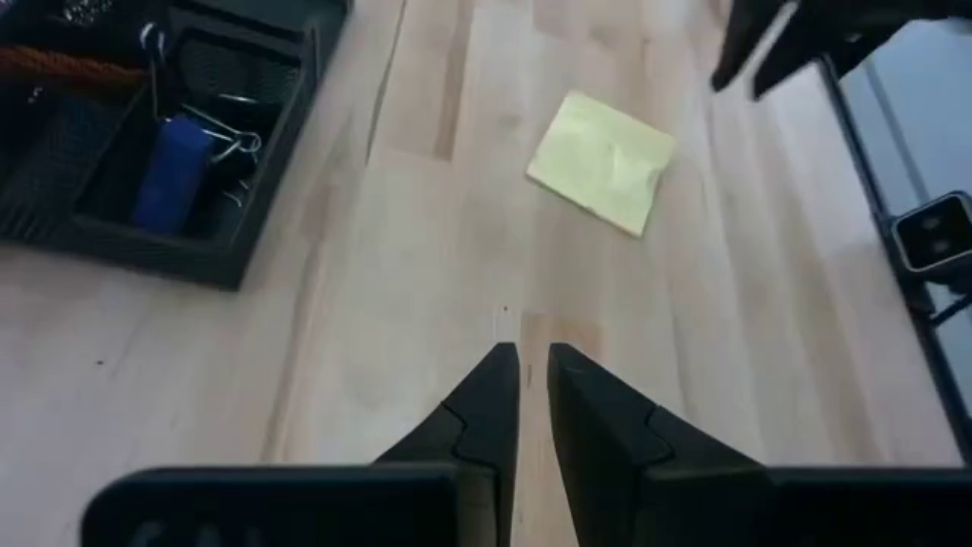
Lining up with the organizer located at (x=152, y=249) — what's the left/right and up/down move for the gripper? A rough figure will do.
Left: 13 centimetres; up: 0 centimetres.

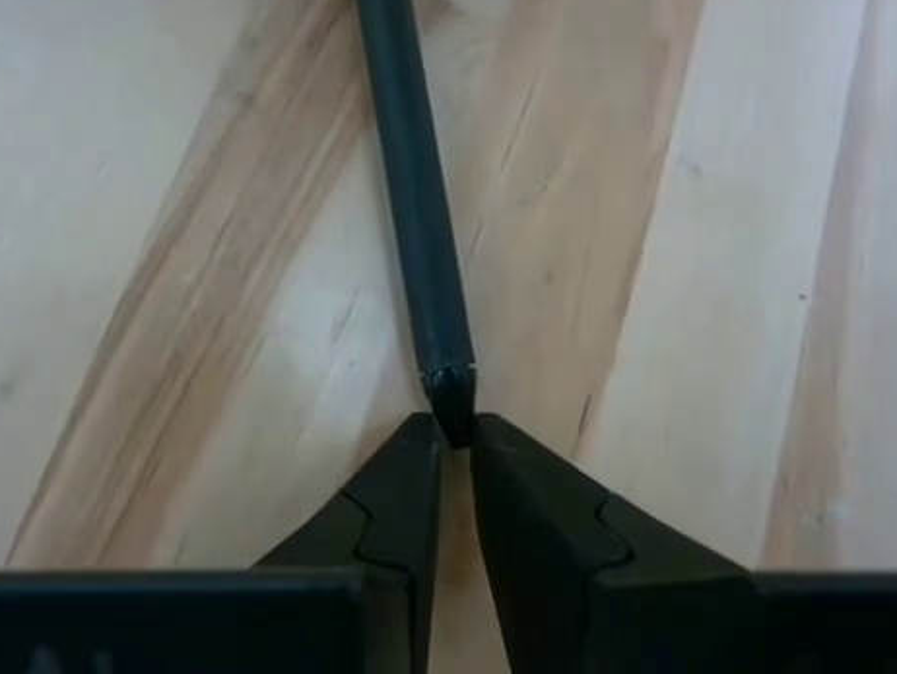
Lining up with the dark pen located at (x=408, y=189) — what's the left/right and up/down move for the gripper? A rough figure will do.
Left: 1 centimetre; up: 4 centimetres.

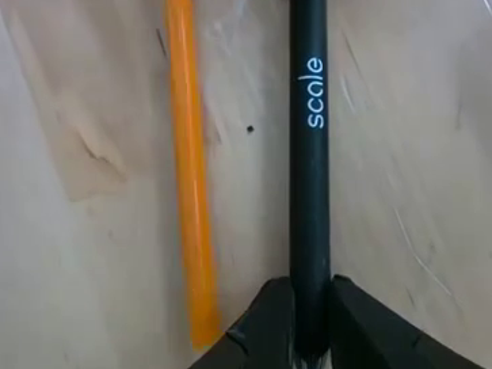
Lining up with the orange pencil located at (x=189, y=175) — what's the left/right and up/down move for the gripper? A rough figure will do.
Left: 3 centimetres; up: 3 centimetres.

